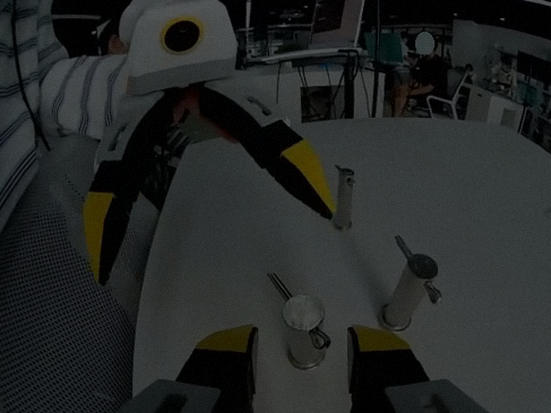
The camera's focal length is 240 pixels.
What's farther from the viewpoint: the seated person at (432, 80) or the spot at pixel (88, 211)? The seated person at (432, 80).
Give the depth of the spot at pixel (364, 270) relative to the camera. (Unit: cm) 18.8 cm.
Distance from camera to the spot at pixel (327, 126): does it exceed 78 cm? No.
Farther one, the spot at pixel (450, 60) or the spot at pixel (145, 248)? The spot at pixel (450, 60).
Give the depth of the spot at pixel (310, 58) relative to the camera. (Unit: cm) 49.7 cm.
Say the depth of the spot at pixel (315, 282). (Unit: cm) 18.7 cm.
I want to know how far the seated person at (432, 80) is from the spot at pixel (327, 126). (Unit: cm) 215.4 cm.
